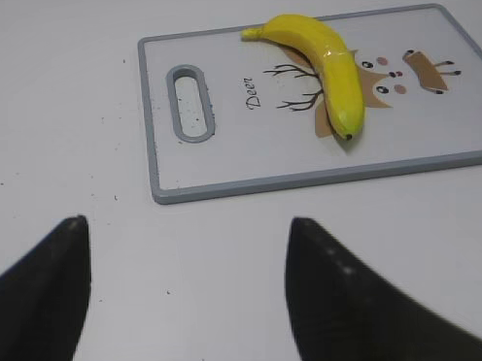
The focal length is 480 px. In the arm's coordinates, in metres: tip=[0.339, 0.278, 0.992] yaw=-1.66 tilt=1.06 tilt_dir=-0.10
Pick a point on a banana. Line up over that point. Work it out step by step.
Banana: pixel (306, 34)
Where the gripper would land: below the picture
Offset right in the picture ≈ 0.132 m
Offset up in the picture ≈ 0.350 m
Picture right, in the arm's axes = (cos(yaw), sin(yaw)) = (cos(-1.66), sin(-1.66)) = (-0.089, -0.996)
Picture up, in the arm's axes = (-sin(yaw), cos(yaw)) = (0.996, -0.089)
Move = offset right × picture right + offset up × picture up = 0.132 × (-0.089, -0.996) + 0.350 × (0.996, -0.089) = (0.337, -0.163) m
Target = tip + move = (0.339, 0.278) + (0.337, -0.163) = (0.676, 0.115) m
Length of the move = √(0.337² + (-0.163)²) = 0.374 m
Lined up to begin with (within 0.02 m)? 0.374 ≥ 0.02, so no
